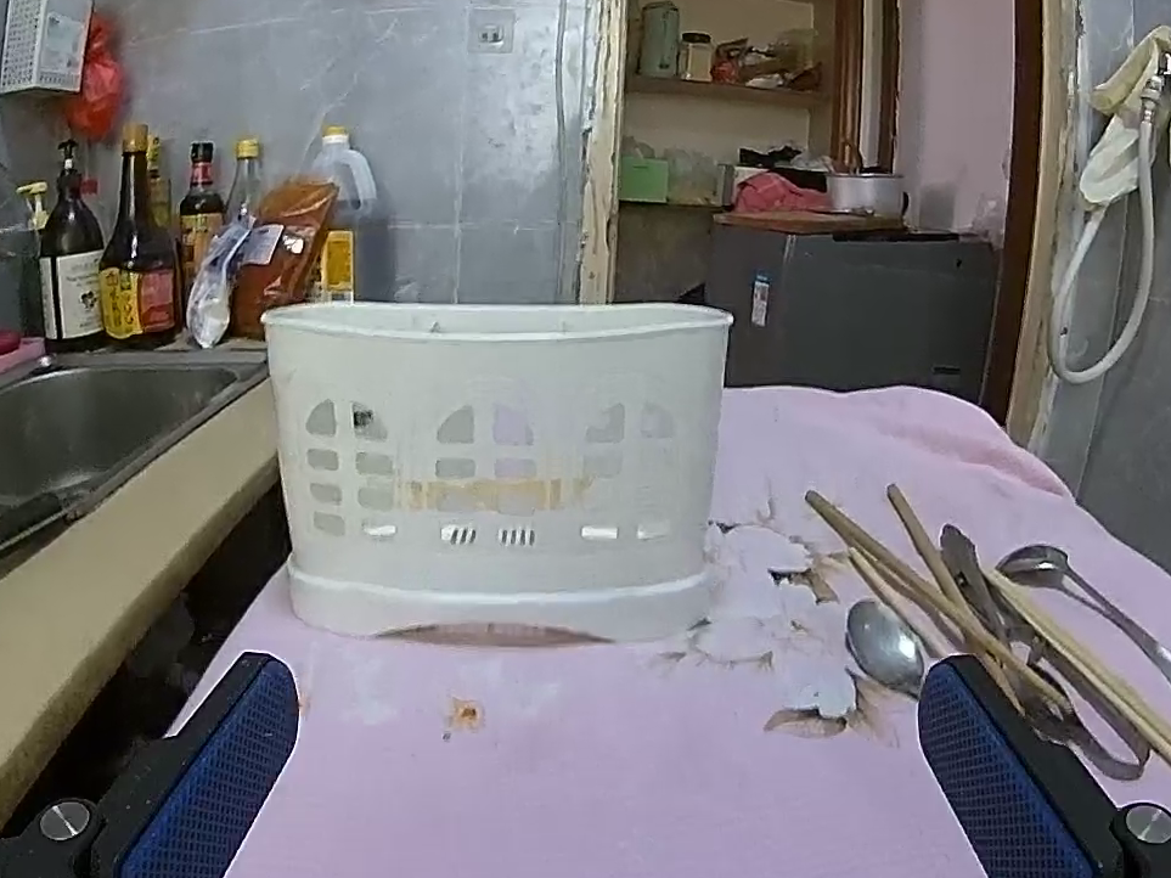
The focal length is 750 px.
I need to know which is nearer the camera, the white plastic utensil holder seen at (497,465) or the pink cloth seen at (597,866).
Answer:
pink cloth
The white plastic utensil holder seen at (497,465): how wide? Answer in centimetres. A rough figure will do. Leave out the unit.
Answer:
17
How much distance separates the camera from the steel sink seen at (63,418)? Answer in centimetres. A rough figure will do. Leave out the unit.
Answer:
68
